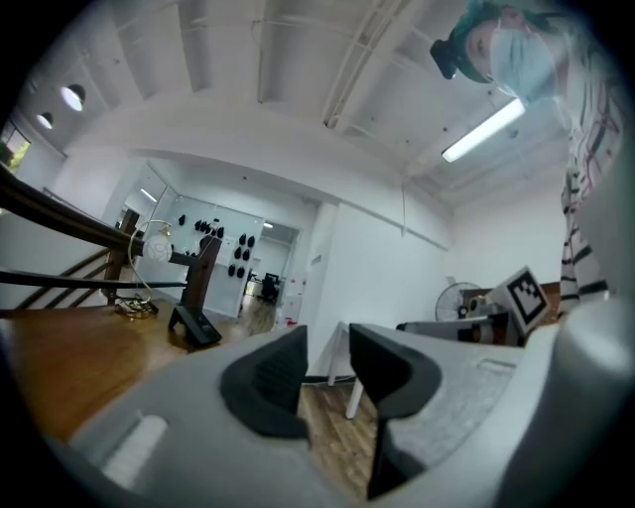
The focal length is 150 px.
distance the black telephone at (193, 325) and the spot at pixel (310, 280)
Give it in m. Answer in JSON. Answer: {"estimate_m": 2.14}
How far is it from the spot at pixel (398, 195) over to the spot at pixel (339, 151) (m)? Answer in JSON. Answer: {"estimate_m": 1.27}
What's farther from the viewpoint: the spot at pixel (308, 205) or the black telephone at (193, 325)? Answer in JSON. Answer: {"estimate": "spot at pixel (308, 205)"}
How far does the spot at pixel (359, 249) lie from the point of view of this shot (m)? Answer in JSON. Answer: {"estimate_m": 1.98}
